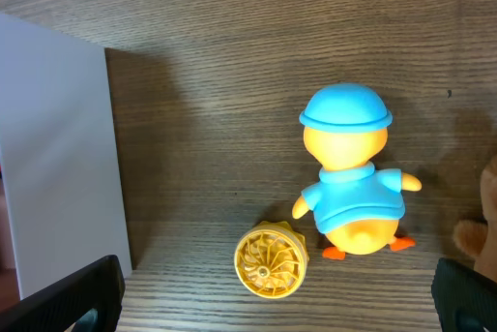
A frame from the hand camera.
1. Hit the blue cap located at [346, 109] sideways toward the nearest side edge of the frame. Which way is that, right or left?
right
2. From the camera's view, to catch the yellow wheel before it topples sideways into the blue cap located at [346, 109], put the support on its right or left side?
right
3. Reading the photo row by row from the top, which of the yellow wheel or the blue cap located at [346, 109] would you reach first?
the blue cap
